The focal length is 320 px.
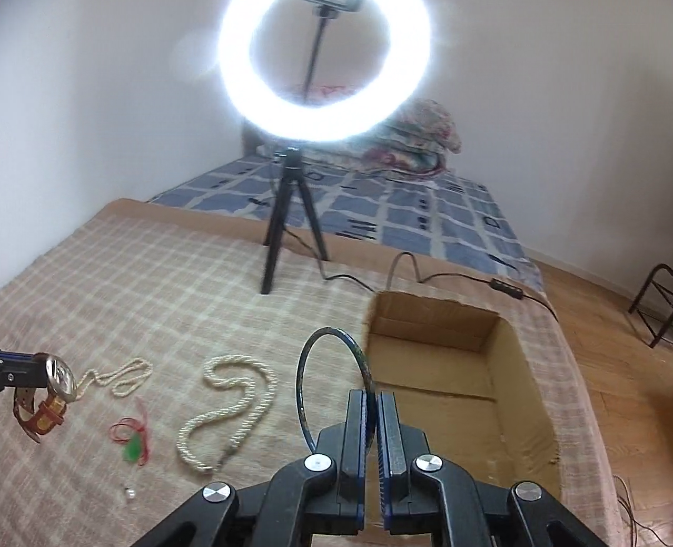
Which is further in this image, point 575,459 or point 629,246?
point 629,246

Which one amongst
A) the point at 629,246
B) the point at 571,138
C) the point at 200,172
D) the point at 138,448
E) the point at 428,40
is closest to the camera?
the point at 138,448

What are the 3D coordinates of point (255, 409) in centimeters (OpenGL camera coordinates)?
(-7.8, -12.5, -28.0)

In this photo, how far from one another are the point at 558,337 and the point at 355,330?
343mm

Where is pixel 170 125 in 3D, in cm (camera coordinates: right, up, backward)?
(-46.7, 42.5, -75.5)

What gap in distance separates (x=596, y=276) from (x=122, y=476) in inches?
85.94

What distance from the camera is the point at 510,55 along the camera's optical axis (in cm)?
113.2

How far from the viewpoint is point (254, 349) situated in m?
0.351

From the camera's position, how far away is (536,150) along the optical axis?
1.324 metres

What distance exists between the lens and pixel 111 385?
27.3 cm

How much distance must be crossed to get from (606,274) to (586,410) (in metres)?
1.755

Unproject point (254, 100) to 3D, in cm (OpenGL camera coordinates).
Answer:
(-11.1, 23.0, -37.6)

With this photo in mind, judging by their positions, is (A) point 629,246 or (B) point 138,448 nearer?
(B) point 138,448

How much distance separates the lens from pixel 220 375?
31.3 centimetres

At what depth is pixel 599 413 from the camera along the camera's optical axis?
693 mm

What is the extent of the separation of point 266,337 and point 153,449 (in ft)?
0.608

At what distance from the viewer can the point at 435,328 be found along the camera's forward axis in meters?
0.380

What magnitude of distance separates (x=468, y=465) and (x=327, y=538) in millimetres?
146

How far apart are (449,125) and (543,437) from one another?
102.6cm

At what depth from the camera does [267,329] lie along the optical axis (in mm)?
383

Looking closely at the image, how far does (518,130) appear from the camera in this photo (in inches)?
51.62

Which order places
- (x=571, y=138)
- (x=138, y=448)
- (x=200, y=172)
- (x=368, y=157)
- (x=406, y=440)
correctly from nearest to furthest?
1. (x=406, y=440)
2. (x=138, y=448)
3. (x=200, y=172)
4. (x=368, y=157)
5. (x=571, y=138)

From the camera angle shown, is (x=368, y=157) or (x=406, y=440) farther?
(x=368, y=157)
